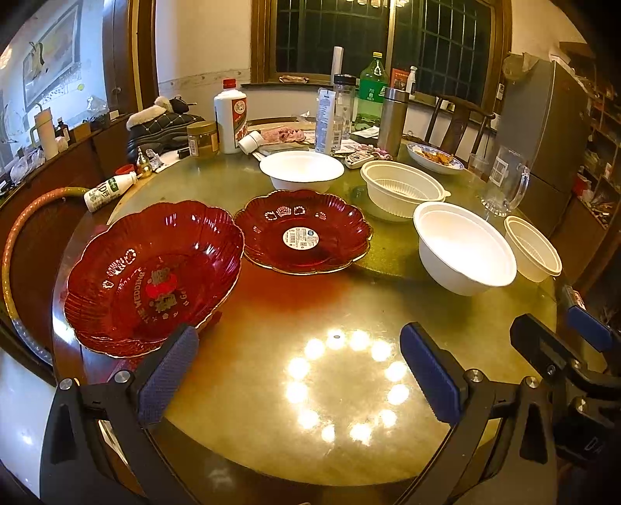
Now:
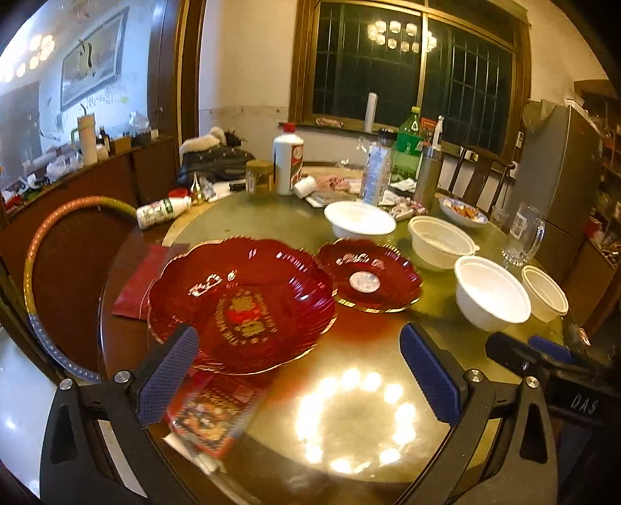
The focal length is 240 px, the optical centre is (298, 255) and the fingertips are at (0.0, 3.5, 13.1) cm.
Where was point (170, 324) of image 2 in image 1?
[86, 306]
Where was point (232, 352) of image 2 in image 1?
[146, 330]
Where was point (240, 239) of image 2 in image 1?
[159, 205]
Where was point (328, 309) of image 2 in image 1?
[233, 275]
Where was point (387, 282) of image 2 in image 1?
[328, 237]
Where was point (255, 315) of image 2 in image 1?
[170, 288]
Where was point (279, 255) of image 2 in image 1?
[194, 218]
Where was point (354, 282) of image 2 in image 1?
[288, 240]
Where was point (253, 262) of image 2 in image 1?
[171, 228]
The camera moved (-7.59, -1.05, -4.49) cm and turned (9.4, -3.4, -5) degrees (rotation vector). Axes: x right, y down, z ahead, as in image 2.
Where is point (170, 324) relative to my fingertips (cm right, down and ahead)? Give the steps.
Match in image 1: (86, 306)
Lens distortion: too large to triangulate
Depth ≈ 21.5 cm
Right of the camera ≈ -13.3 cm
Down from the camera ≈ 7.1 cm
From the fingertips = (right, down, depth) - fingertips = (-13.3, 7.1, 21.5) - (0.0, 3.5, 13.1) = (-13.3, 3.6, 8.4) cm
Between the fingers? no
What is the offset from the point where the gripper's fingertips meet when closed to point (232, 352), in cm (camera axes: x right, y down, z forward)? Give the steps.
Match in image 1: (146, 330)
Lens distortion: too large to triangulate
Depth ≈ 22.8 cm
Right of the camera ≈ -6.9 cm
Down from the camera ≈ 10.1 cm
From the fingertips = (right, down, depth) - fingertips = (-6.9, 10.1, 22.8) - (0.0, 3.5, 13.1) = (-6.9, 6.6, 9.7) cm
Between the fingers? no
